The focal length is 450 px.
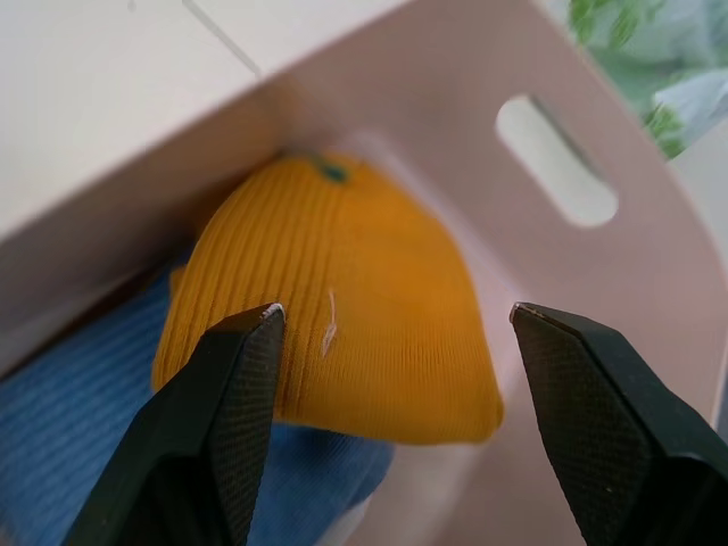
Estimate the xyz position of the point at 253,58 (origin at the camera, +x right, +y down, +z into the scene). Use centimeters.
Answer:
(-5.3, -10.2, 21.1)

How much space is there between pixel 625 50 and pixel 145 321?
31.3 cm

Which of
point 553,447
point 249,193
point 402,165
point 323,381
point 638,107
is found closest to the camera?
point 553,447

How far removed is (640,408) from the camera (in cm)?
6.1

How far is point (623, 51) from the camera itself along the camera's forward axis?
0.28 m

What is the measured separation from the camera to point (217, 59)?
0.20 metres

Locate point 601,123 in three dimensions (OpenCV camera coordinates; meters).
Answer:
(0.091, -0.057, 0.168)

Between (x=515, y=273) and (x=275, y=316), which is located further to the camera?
(x=515, y=273)

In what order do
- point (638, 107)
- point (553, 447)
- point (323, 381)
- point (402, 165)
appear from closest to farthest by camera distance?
point (553, 447) → point (323, 381) → point (402, 165) → point (638, 107)

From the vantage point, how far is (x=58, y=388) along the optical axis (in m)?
0.11

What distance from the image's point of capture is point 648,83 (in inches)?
10.99

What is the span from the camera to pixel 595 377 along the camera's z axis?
0.07m

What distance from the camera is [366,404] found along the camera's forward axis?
10.3cm

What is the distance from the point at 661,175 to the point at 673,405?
5.31 inches

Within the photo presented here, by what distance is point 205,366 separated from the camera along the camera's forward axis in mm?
69

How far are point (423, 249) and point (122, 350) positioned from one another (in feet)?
0.30

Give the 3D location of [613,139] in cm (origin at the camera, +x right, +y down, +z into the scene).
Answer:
(9.6, -5.1, 16.9)

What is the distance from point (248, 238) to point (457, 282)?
6.8 centimetres

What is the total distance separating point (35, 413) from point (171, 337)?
1.62 inches

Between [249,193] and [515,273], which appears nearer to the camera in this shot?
[249,193]

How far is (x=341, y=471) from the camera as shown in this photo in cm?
13.4

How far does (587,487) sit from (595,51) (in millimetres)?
288

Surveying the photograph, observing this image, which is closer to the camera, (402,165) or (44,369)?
(44,369)
